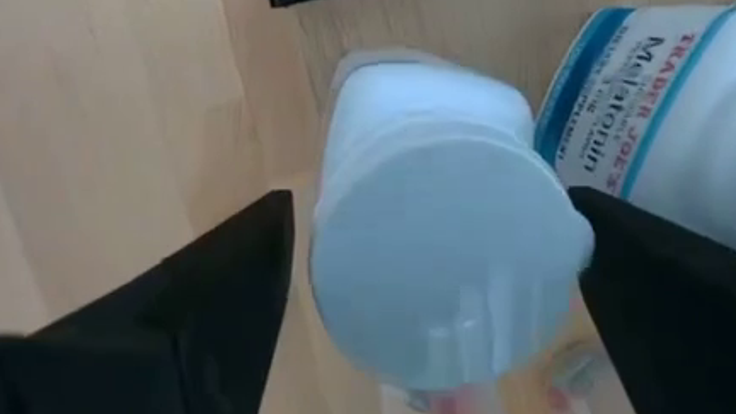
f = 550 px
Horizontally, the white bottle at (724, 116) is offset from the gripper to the right.
